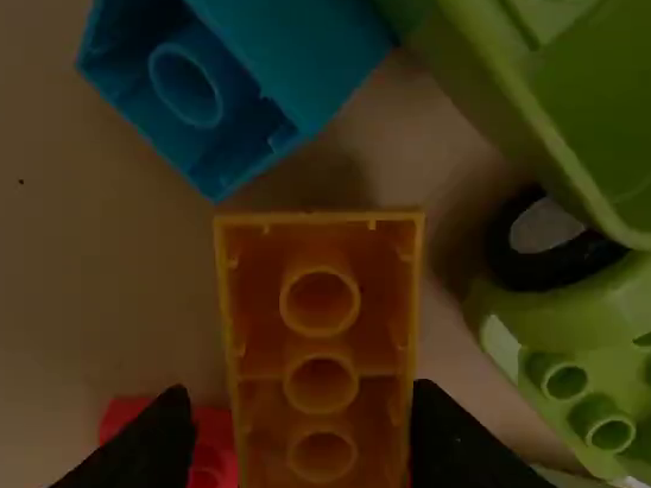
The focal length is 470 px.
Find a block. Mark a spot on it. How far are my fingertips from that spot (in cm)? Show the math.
Where the fingertips would meet: pixel (302, 409), depth ≈ 9.5 cm
Block: pixel (320, 286), depth ≈ 8.2 cm
Ahead = object depth − fingertip depth = 8.2 − 9.5 = -1.3 cm
Right of the fingertips ≈ 0.3 cm
Down from the fingertips ≈ -2.6 cm
Distance = √(ahead² + right² + down²) = √((-1.3)² + 0.3² + (-2.6)²) = 2.9 cm
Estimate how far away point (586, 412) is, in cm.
8.3
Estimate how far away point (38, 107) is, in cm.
8.7
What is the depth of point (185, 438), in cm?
9.0
